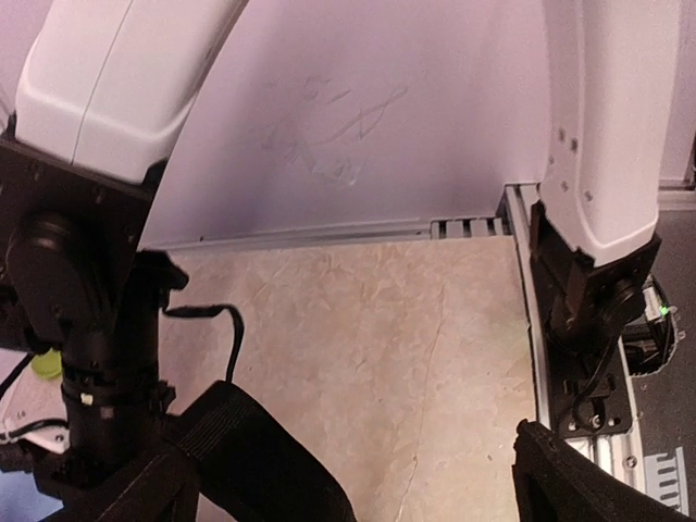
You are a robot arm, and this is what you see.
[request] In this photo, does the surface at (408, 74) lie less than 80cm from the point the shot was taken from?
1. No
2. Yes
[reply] 2
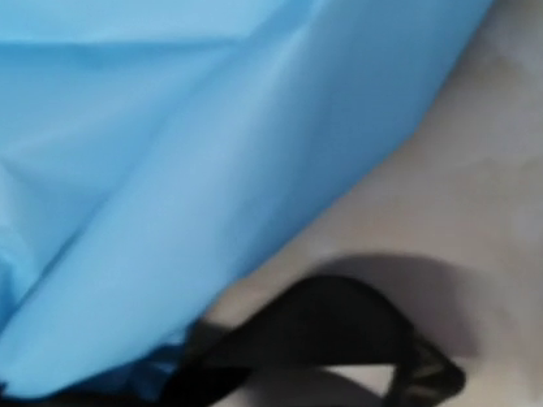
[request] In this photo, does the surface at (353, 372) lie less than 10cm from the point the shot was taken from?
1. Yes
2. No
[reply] 2
